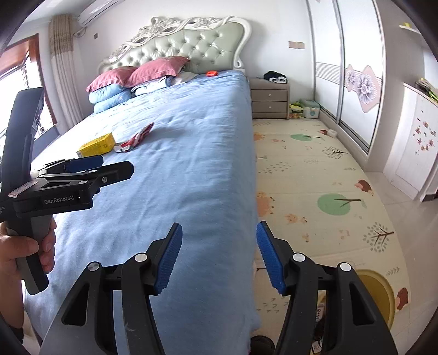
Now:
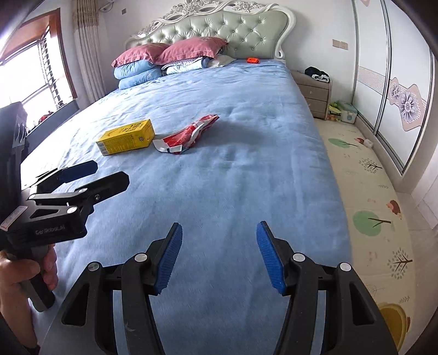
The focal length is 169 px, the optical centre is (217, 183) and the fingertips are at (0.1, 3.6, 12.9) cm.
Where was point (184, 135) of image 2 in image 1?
[131, 139]
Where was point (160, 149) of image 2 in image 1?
[117, 151]
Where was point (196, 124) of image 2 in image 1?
[140, 131]
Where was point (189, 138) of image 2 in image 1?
[134, 140]
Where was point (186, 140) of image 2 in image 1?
[132, 141]
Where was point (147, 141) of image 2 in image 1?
[109, 147]
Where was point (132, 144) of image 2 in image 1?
[100, 151]
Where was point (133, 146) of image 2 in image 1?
[101, 152]
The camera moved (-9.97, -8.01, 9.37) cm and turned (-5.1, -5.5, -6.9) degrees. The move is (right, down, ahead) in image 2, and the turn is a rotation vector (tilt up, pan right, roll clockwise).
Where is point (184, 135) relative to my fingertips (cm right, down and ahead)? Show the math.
Match in image 1: (131, 139)
Lens distortion: too large to triangulate
Depth ~ 26.3 cm
Right of the camera ~ -5.4 cm
Down from the camera ~ -7.8 cm
From the fingertips = (right, down, depth) - fingertips = (-5.4, -7.8, 26.3) - (0.1, 3.6, 12.9) = (-5.5, -11.4, 13.4) cm
If I closed now, would that point be between the fingertips? no
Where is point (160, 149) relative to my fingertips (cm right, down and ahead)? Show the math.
Match in image 1: (117, 151)
Lens distortion: too large to triangulate
Depth ~ 27.6 cm
Right of the camera ~ -10.0 cm
Down from the camera ~ -5.9 cm
From the fingertips = (right, down, depth) - fingertips = (-10.0, -5.9, 27.6) - (0.1, 3.6, 12.9) = (-10.1, -9.5, 14.7) cm
If I closed now, would that point be between the fingertips? no
